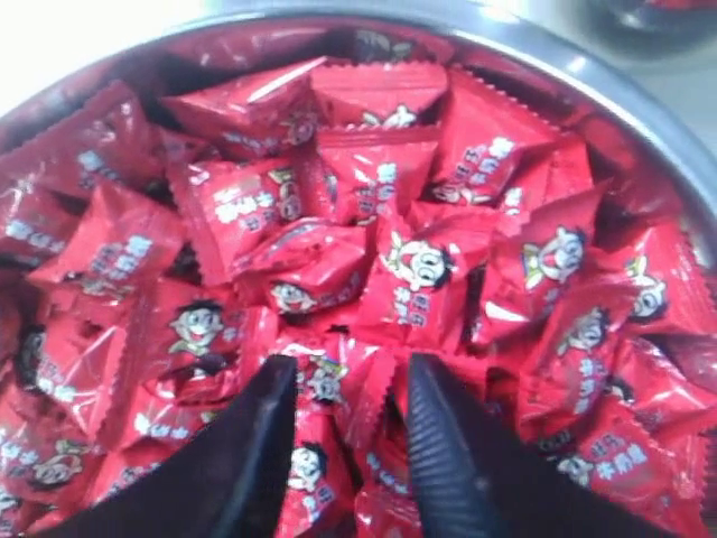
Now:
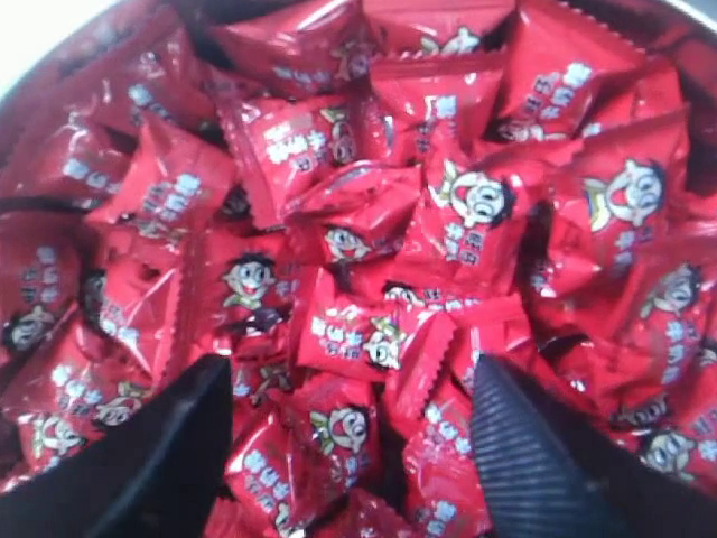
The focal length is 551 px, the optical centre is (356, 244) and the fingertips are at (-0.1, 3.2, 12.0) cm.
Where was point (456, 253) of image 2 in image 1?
[405, 316]
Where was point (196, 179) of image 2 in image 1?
[147, 241]
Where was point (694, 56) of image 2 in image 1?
[596, 130]
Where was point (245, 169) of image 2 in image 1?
[194, 228]
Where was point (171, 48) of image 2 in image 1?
[124, 117]
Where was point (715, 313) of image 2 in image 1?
[621, 351]
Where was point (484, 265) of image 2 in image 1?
[431, 325]
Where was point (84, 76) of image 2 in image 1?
[34, 145]
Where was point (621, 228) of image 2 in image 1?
[549, 285]
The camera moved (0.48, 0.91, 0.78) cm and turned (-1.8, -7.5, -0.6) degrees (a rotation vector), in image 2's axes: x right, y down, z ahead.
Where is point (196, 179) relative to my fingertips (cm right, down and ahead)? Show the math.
In image 1: (147, 241)
Lens distortion: small
With the camera's turn undone = (147, 241) rotated by (1.8, 7.5, 0.6) degrees = (226, 222)
Shift in y = 222 - 179 = 43 px
Pixels from centre = 222 - 244 = -22 px
Depth = (focal length * move down - pixels from centre * move ahead) / shift = (551 * 0.91 - (-22) * 0.78) / 43 = (501.41 - (-17.16)) / 43 = 518.57 / 43 = 12.1 cm
Right of the camera = (x - centre x) * depth / focal length = (196 - 356) * 12.1 / 551 = -3.5 cm
Down from the camera = (y - centre y) * depth / focal length = (179 - 244) * 12.1 / 551 = -1.4 cm
Offset = (right, down, depth) - fingertips = (-3.5, -1.4, 12.1) - (-0.1, 3.2, 12.0) = (-3.4, -4.6, 0.1) cm
Is that point where the fingertips would close? no
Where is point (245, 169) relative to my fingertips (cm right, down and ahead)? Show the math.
In image 1: (194, 228)
Lens distortion: small
With the camera's turn undone = (194, 228) rotated by (1.8, 7.5, 0.6) degrees = (270, 210)
Shift in y = 210 - 169 = 41 px
Pixels from centre = 210 - 244 = -34 px
Depth = (focal length * move down - pixels from centre * move ahead) / shift = (551 * 0.91 - (-34) * 0.78) / 41 = (501.41 - (-26.52)) / 41 = 527.93 / 41 = 12.9 cm
Right of the camera = (x - centre x) * depth / focal length = (245 - 356) * 12.9 / 551 = -2.6 cm
Down from the camera = (y - centre y) * depth / focal length = (169 - 244) * 12.9 / 551 = -1.8 cm
Offset = (right, down, depth) - fingertips = (-2.6, -1.8, 12.9) - (-0.1, 3.2, 12.0) = (-2.5, -5.0, 0.9) cm
Is that point where the fingertips would close? no
